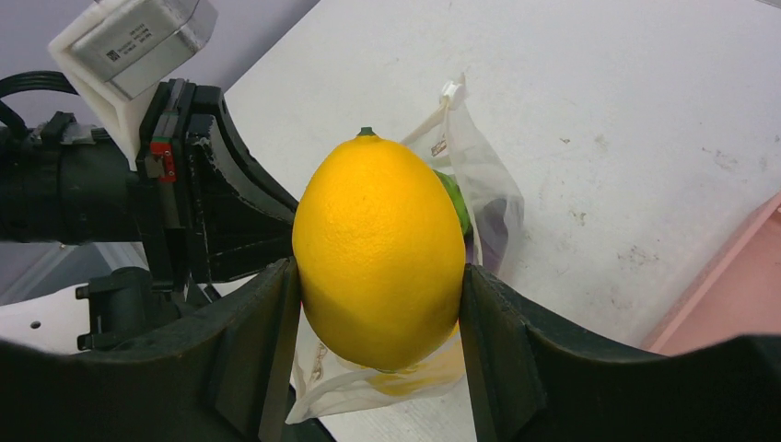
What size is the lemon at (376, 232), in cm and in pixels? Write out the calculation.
Actual span ~ 8.3 cm
Edge pixels: (359, 134), (400, 368)
Apparent span = sqrt((400 - 359)**2 + (368 - 134)**2) = 238 px
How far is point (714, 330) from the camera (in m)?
0.366
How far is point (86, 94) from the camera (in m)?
0.144
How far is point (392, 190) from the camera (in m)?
0.128
